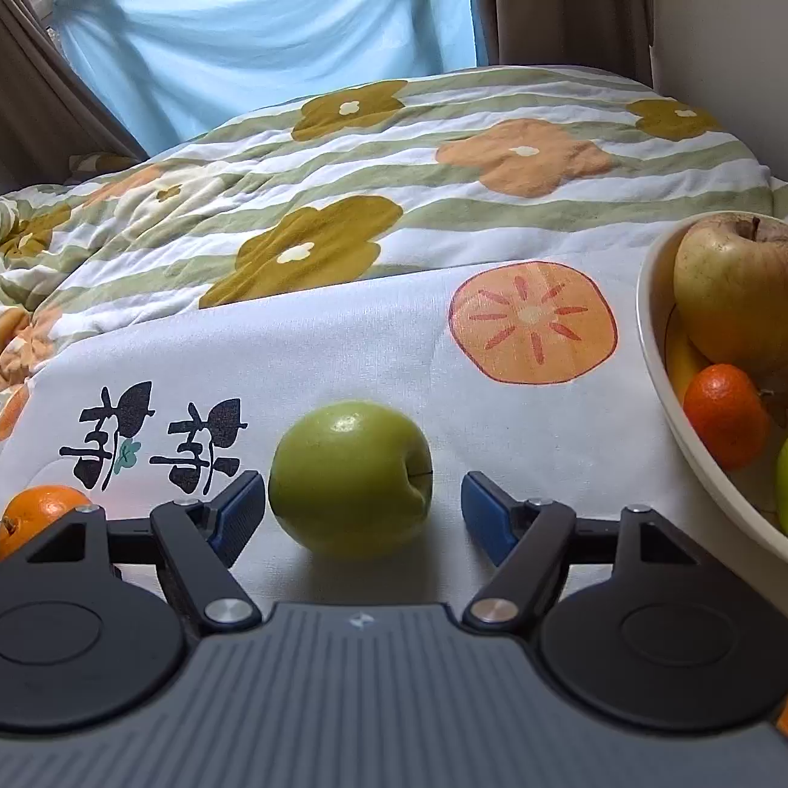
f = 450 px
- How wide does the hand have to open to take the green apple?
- 0.046 meters
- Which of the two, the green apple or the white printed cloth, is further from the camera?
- The white printed cloth
